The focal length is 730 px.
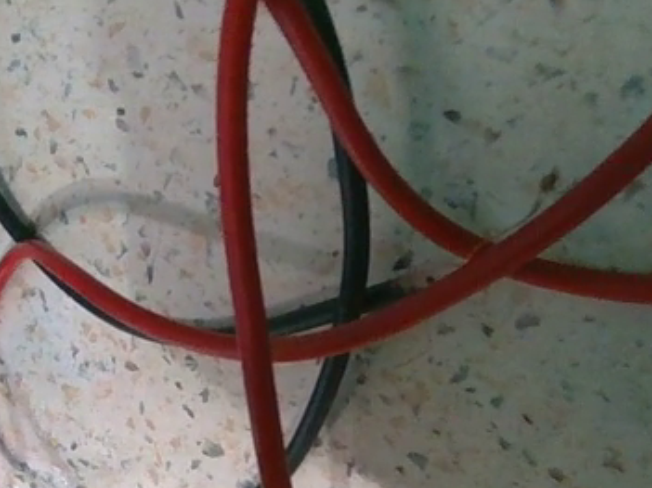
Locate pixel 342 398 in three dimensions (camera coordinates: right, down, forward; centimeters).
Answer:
(0.2, 2.2, 10.5)

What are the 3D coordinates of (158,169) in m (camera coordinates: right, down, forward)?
(-0.026, -0.011, 0.113)

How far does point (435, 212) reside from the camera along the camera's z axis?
0.09 m

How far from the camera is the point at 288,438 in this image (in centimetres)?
11.1

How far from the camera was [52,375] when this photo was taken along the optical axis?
135 mm

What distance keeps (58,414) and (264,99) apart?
3.06 inches

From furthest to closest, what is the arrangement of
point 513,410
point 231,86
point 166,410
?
1. point 166,410
2. point 513,410
3. point 231,86

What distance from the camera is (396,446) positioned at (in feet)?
0.34

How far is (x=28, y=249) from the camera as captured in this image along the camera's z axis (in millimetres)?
125

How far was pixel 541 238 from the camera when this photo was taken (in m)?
0.07

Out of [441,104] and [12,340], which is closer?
[441,104]

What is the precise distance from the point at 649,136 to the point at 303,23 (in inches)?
1.41

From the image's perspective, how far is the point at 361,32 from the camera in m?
0.09

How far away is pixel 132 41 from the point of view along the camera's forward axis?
0.11 meters

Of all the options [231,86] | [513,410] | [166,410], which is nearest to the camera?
[231,86]

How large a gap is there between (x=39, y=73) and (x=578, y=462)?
0.333 ft

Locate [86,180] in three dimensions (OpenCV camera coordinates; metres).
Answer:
(-0.040, -0.011, 0.120)

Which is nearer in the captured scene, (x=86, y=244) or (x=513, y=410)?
(x=513, y=410)

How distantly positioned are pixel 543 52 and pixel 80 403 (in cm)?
10.0

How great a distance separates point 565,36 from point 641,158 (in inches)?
0.66

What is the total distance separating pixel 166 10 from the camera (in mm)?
106

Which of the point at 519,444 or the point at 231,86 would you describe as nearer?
the point at 231,86
